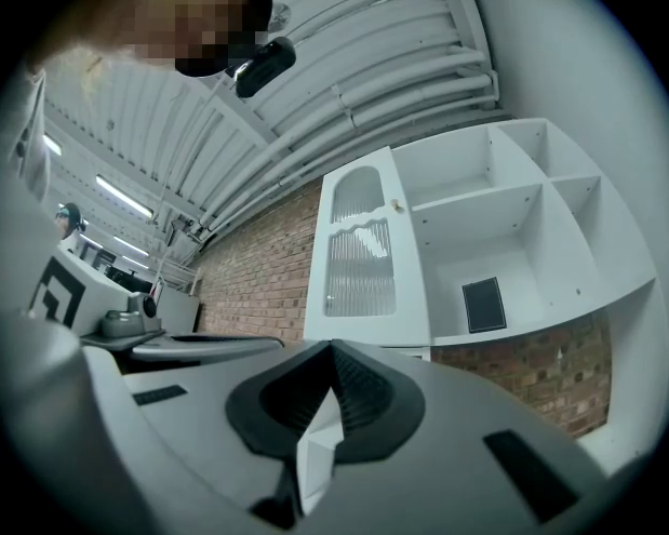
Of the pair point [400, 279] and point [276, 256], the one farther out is point [276, 256].
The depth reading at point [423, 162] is 52.7 cm.
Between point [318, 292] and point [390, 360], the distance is 36.0 cm.
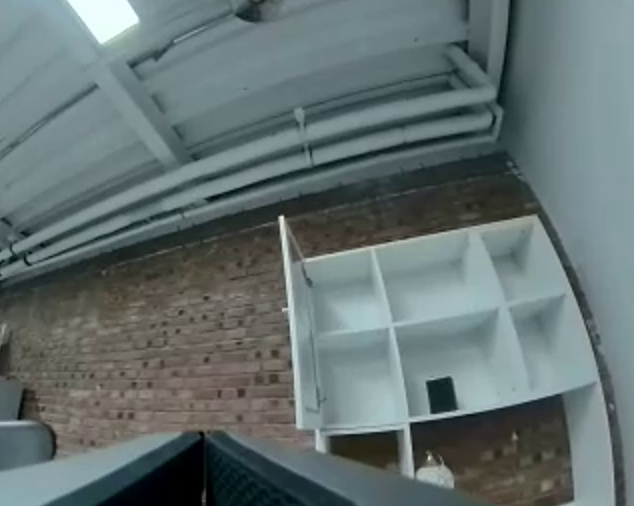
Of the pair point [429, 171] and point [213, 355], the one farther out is point [429, 171].
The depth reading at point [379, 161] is 168.6 cm.
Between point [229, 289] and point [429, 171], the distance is 132.5 cm.
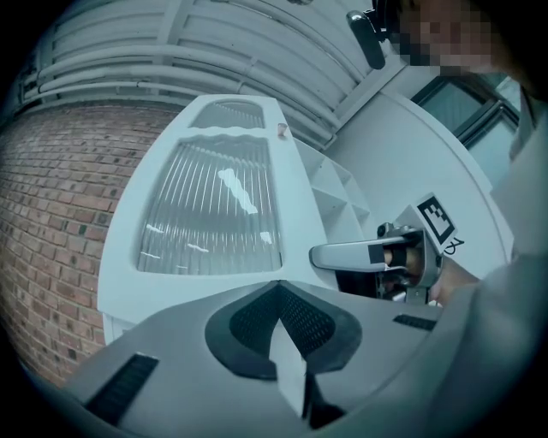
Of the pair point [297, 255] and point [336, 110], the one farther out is point [336, 110].
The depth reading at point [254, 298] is 7.5 cm.
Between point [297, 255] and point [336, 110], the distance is 177.4 cm.
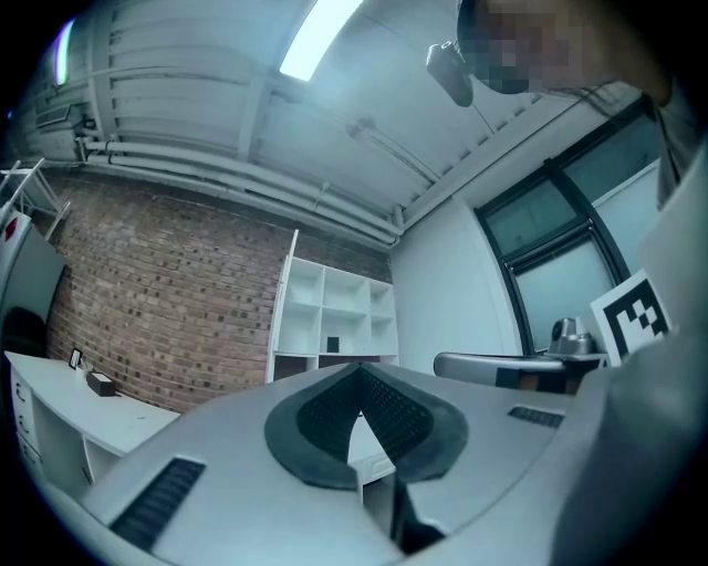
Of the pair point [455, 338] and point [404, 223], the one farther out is point [404, 223].
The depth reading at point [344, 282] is 149.2 cm.
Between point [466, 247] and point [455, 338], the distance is 80.3 cm.
